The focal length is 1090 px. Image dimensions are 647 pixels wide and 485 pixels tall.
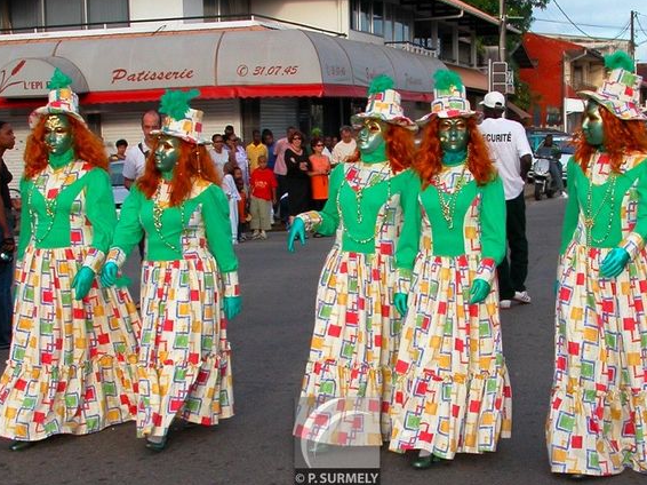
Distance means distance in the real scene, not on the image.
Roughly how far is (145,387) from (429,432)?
1599 millimetres

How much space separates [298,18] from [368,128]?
2666 centimetres

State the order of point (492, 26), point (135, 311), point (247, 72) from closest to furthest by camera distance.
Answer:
1. point (135, 311)
2. point (247, 72)
3. point (492, 26)

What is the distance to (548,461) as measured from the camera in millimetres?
5771

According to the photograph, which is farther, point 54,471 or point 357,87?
point 357,87

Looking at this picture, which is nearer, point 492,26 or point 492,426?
point 492,426

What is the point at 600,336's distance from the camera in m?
5.33

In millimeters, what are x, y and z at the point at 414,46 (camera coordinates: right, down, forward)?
(2953, -6369, 35385)

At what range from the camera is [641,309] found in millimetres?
5287

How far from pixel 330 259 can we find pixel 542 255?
30.1ft

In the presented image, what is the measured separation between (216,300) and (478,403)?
1.65 meters

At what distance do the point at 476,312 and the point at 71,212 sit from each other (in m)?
2.43

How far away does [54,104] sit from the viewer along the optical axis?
6.39 metres

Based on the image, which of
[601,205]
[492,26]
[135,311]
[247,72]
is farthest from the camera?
[492,26]

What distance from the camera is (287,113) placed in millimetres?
29038

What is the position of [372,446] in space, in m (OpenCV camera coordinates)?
(0.25, 1.03, 5.49)

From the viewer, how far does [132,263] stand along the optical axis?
49.0ft

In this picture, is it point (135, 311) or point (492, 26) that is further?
point (492, 26)

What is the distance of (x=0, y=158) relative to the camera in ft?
29.5

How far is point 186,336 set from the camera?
603 cm

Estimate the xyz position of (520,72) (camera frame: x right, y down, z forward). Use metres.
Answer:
(12.67, -10.90, 69.86)

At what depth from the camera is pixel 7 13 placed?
102ft

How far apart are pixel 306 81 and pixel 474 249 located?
19679 millimetres
